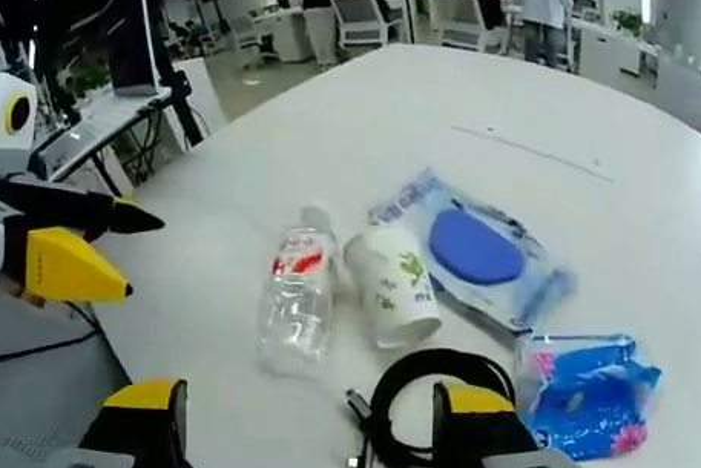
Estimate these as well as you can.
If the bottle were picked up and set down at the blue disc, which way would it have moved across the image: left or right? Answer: right
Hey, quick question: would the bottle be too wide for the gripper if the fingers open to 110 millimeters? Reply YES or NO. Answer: NO
